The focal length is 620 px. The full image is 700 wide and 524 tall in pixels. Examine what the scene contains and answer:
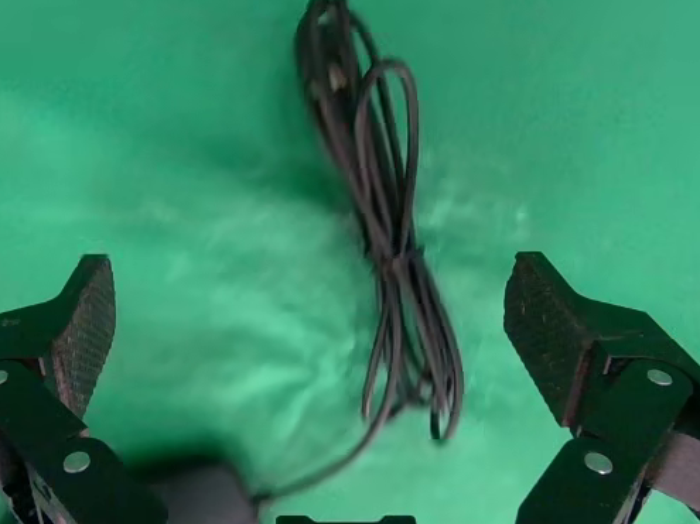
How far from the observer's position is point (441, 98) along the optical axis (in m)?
0.17

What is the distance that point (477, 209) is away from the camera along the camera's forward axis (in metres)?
0.18

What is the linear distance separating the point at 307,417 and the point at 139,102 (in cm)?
10.5

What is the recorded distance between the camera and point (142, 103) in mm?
152

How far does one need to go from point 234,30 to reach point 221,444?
120 mm

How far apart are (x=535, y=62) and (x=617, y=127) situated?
3.4 centimetres

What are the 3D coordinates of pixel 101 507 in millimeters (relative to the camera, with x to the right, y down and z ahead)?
(-30, 29, 71)

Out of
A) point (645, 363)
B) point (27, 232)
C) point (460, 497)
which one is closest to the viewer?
point (645, 363)

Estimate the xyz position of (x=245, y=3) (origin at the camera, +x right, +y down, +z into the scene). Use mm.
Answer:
(-26, -65, 151)

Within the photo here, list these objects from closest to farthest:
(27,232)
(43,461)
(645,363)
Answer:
(43,461)
(645,363)
(27,232)

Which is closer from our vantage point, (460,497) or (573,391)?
(573,391)

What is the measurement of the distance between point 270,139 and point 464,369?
0.10 metres

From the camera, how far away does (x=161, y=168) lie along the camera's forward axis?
15.7 centimetres

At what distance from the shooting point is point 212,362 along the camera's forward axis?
0.575 ft

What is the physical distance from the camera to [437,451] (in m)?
0.21

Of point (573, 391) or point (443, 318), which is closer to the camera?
point (573, 391)

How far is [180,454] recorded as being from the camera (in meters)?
0.18

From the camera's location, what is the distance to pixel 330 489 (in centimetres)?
20.3

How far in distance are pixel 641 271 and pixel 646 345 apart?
10.1 cm

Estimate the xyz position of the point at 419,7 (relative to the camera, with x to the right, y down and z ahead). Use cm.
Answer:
(1.8, -6.7, 16.3)

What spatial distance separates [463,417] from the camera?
0.675ft

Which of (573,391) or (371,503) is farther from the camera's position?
(371,503)

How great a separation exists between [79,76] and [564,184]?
14.0 cm
